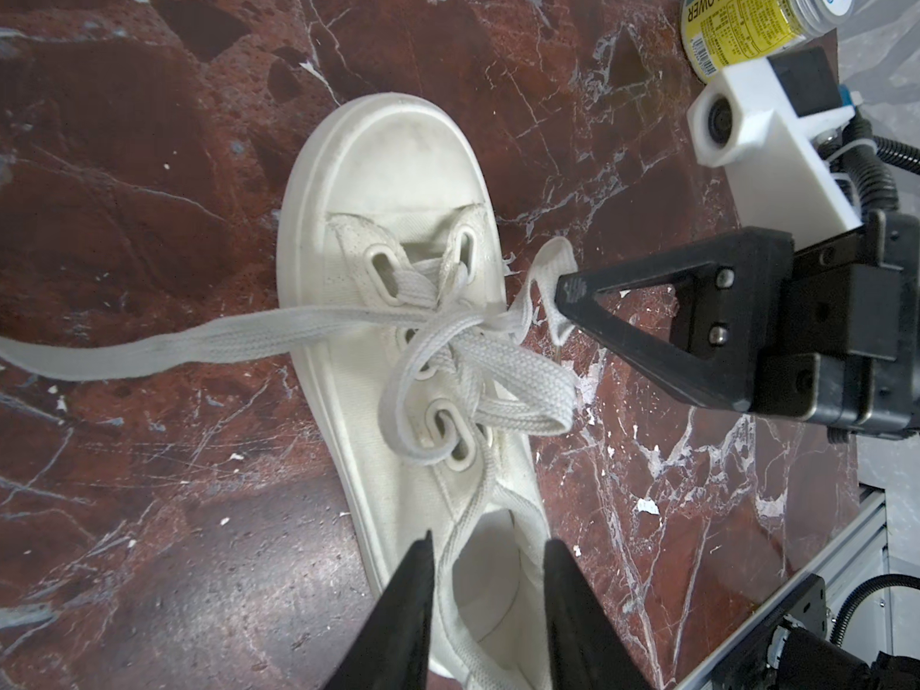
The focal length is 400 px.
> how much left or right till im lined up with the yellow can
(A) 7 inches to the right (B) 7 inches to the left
(A)
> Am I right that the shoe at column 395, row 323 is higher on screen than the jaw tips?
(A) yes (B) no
(A)
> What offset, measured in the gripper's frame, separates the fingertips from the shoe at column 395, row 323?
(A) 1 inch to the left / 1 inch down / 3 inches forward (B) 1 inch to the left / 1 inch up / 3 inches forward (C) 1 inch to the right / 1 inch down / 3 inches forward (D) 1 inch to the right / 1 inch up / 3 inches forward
(B)
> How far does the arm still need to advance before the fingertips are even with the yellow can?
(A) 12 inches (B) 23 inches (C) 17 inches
(A)
